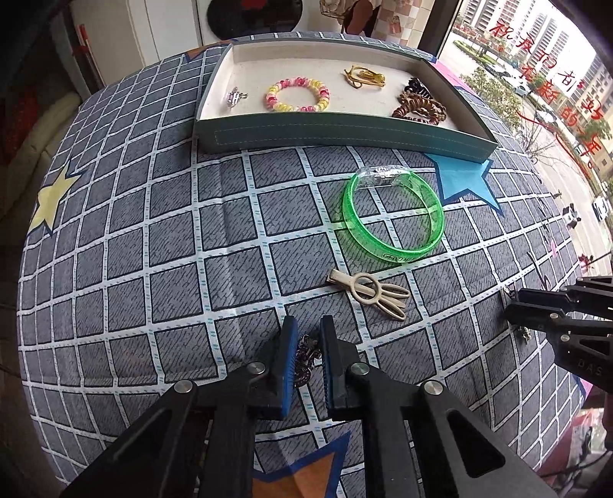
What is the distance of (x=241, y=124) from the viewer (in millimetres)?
146

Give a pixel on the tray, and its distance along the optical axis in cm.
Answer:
[337, 134], 16.7 cm

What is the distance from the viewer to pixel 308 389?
12.0cm

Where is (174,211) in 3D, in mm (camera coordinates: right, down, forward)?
(-98, -37, 149)

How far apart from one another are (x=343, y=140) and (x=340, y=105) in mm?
62

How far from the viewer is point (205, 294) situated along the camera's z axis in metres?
0.13

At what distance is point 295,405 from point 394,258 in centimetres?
10.6

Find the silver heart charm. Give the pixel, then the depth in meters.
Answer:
(304, 358), 0.124 meters

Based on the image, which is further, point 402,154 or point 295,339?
point 402,154

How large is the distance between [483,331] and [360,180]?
147 millimetres

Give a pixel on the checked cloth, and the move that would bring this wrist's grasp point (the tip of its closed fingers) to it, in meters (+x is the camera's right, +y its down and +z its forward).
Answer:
(153, 249), offset (-0.109, -0.043, 0.009)

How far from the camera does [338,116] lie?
0.15m

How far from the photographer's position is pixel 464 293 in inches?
5.75

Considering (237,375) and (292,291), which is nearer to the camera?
(237,375)

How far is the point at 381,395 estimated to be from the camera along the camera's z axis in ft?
0.20

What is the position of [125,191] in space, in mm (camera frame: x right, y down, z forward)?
(-160, -61, 154)

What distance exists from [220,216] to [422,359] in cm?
16.3

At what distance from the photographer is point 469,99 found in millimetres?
271

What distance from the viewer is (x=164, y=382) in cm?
11.1

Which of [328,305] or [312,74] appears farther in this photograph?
[312,74]

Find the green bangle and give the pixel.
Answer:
(392, 216)
